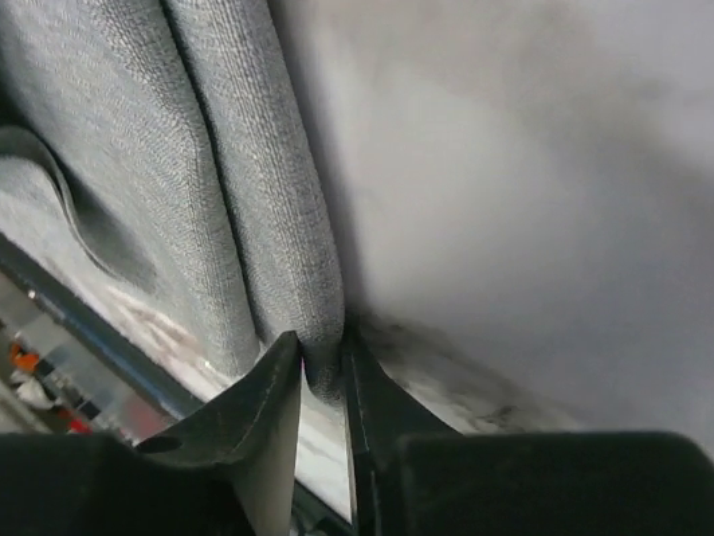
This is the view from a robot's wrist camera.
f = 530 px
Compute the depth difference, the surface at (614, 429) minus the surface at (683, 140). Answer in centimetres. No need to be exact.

4 cm.

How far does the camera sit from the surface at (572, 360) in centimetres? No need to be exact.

10 cm.

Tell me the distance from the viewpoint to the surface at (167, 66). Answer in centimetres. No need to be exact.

11 cm.

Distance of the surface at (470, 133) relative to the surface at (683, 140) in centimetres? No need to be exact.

3 cm.

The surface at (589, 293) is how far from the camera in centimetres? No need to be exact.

9 cm.

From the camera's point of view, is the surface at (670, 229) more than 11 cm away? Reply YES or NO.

NO.

